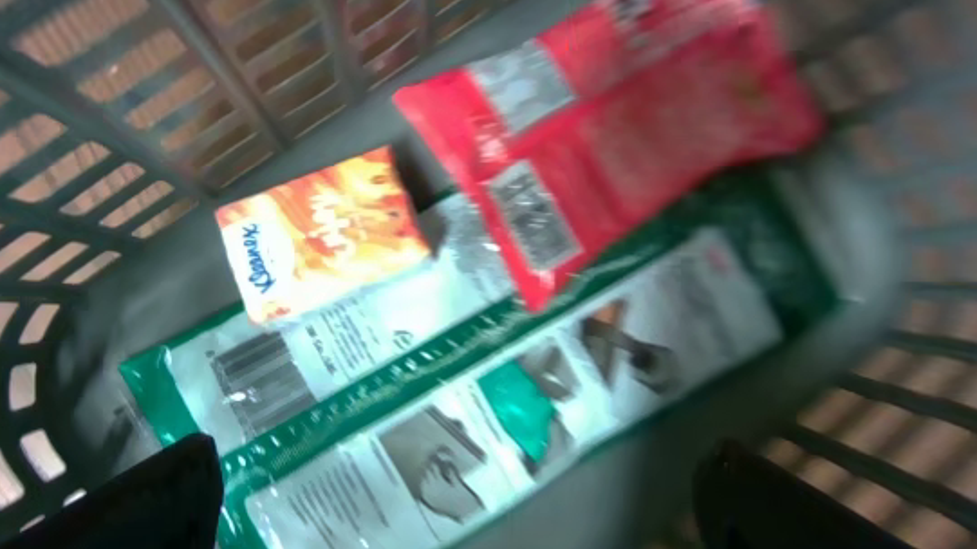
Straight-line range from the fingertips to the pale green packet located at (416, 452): 6.4 inches.
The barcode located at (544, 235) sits 6.1 inches from the gripper's fingertips.
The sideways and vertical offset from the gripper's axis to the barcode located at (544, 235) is 1.5 inches to the right and 0.9 inches down.
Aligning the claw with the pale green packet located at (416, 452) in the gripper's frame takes 0.6 inches to the left and 4.4 inches down.
